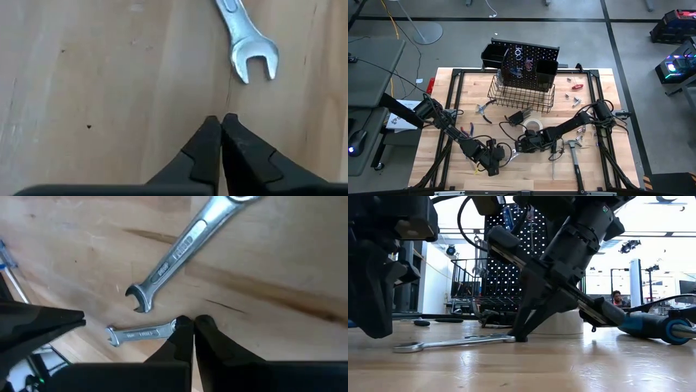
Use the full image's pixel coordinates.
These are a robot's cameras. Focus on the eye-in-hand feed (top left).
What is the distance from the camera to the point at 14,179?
11.5 centimetres

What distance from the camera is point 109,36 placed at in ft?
0.388

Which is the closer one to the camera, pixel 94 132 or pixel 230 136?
pixel 230 136

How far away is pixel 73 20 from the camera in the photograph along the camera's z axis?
0.388 ft

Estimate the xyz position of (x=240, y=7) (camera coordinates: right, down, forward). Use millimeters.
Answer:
(31, -41, 118)

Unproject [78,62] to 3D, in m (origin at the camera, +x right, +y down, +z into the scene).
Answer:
(-0.040, -0.015, 0.118)

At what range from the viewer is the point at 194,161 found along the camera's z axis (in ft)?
0.225

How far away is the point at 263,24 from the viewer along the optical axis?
0.395ft

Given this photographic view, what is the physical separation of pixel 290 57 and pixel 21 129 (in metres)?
0.121

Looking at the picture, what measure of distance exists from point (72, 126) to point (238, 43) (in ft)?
0.262

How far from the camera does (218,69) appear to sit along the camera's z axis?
11.9 cm

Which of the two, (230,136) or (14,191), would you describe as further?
(14,191)

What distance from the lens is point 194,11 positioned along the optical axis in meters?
0.120

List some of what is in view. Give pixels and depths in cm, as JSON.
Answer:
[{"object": "silver wrench", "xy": [233, 19], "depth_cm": 11.8}]

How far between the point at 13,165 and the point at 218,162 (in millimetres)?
89

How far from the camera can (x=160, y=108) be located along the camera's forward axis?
0.386 ft

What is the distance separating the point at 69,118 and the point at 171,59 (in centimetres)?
4.9
